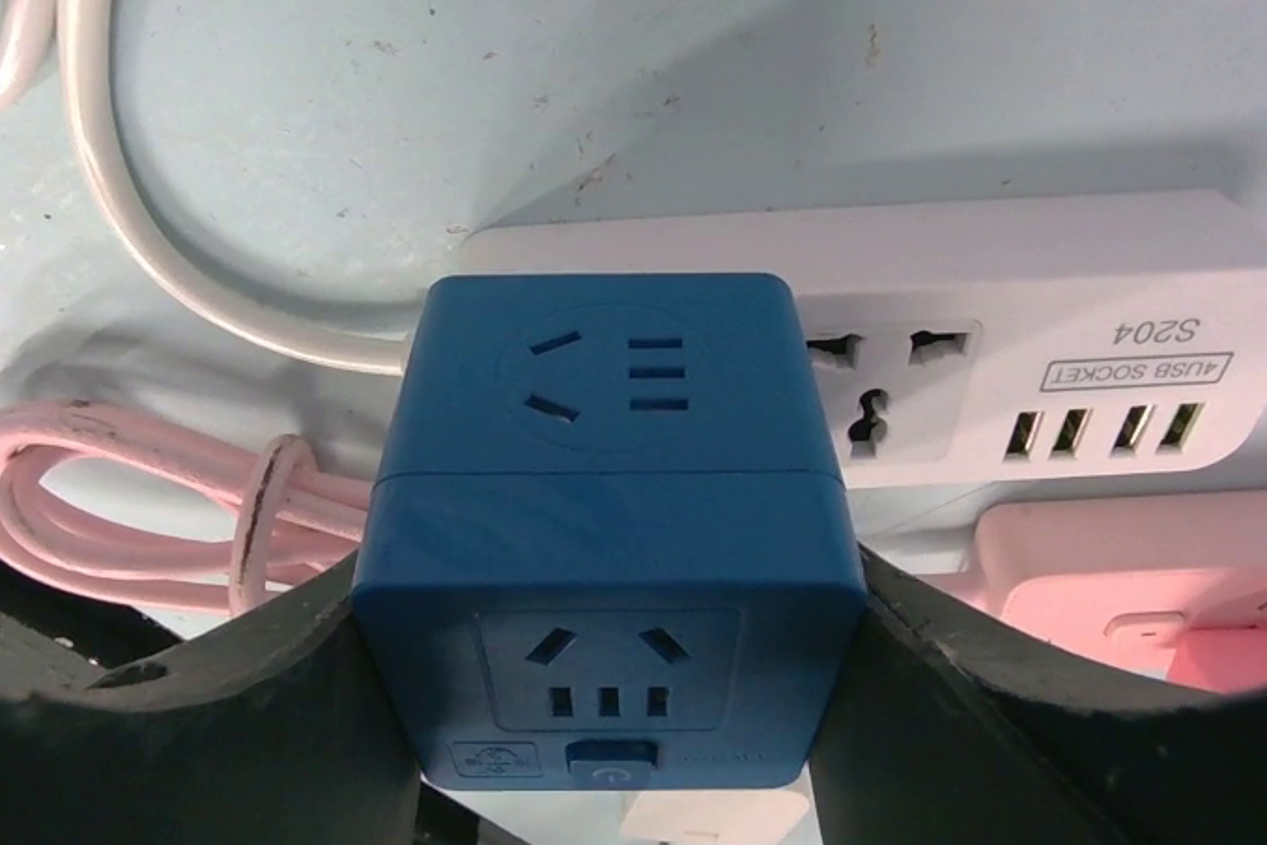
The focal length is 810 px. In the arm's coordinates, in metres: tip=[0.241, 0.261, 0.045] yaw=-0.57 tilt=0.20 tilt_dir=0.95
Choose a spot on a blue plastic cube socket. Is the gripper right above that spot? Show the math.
Blue plastic cube socket: pixel (610, 529)
Going straight down, the gripper lands at: (610, 512)
Error right in the picture ≈ -0.001 m
Error up in the picture ≈ 0.041 m (as if seen from straight overhead; perspective puts the point's pixel below the landing spot)
Picture right, in the arm's axes = (cos(yaw), sin(yaw)) = (cos(-0.57), sin(-0.57)) = (0.842, -0.540)
Picture up, in the arm's axes = (-sin(yaw), cos(yaw)) = (0.540, 0.842)
Move = error right · picture right + error up · picture up = -0.001 · (0.842, -0.540) + 0.041 · (0.540, 0.842) = (0.021, 0.035) m
New position = tip + move = (0.241, 0.261) + (0.021, 0.035) = (0.262, 0.296) m
Length of the move = √(0.021² + 0.035²) = 0.041 m
Lined up (within 0.02 m)? 0.041 ≥ 0.02, so no
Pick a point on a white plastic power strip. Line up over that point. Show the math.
White plastic power strip: pixel (1030, 343)
Going straight down, the gripper lands at: (610, 512)
Error right in the picture ≈ 0.073 m
Error up in the picture ≈ 0.031 m
Picture right, in the arm's axes = (cos(yaw), sin(yaw)) = (cos(-0.57), sin(-0.57)) = (0.842, -0.540)
Picture up, in the arm's axes = (-sin(yaw), cos(yaw)) = (0.540, 0.842)
Move = error right · picture right + error up · picture up = 0.073 · (0.842, -0.540) + 0.031 · (0.540, 0.842) = (0.078, -0.013) m
New position = tip + move = (0.241, 0.261) + (0.078, -0.013) = (0.319, 0.248) m
Length of the move = √(0.078² + (-0.013)²) = 0.079 m
Lined up already (within 0.02 m)? 0.079 ≥ 0.02, so no
